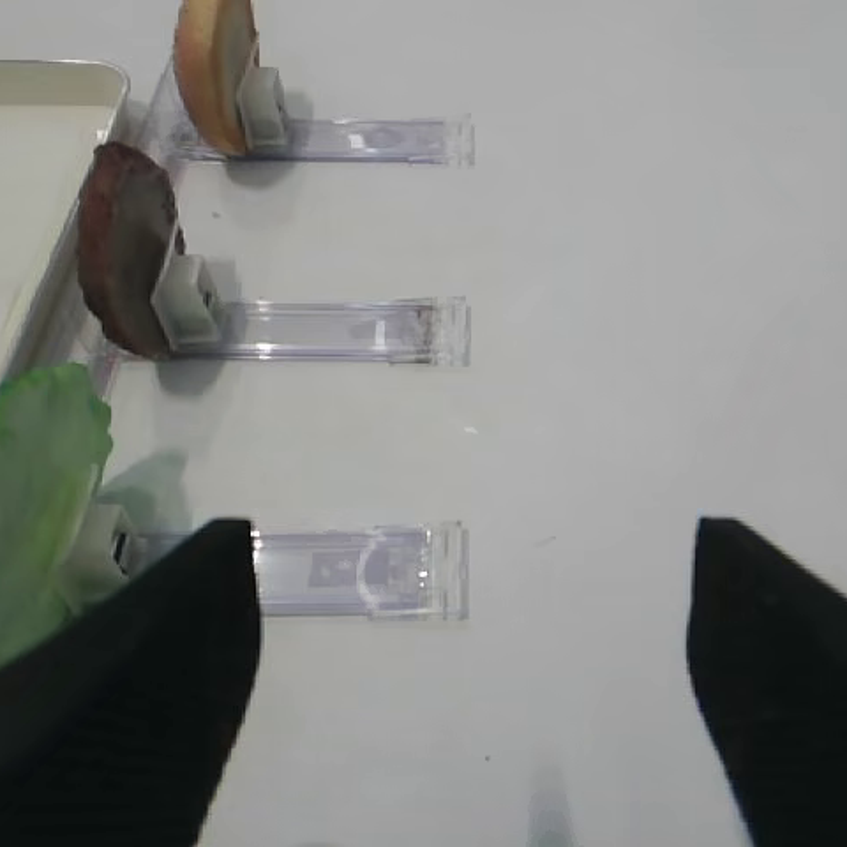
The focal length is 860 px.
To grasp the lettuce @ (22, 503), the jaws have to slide left.
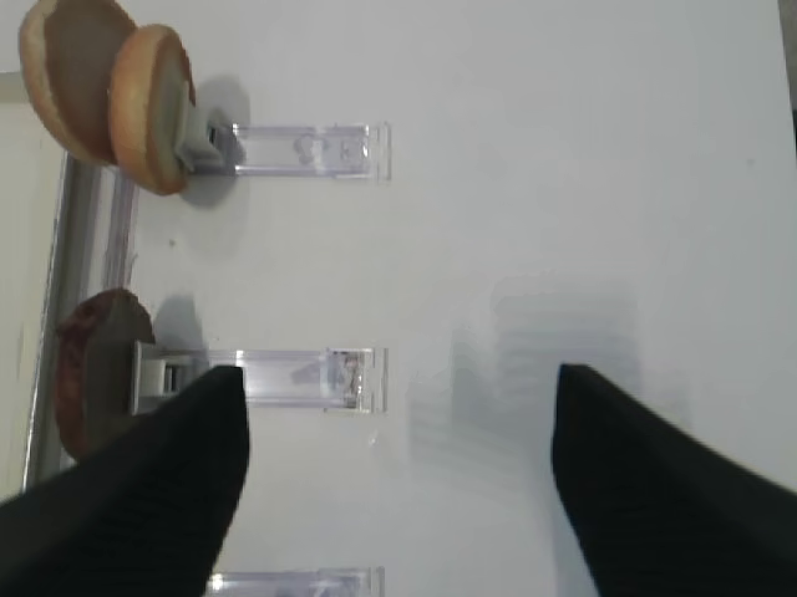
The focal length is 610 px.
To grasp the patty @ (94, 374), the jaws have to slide left.
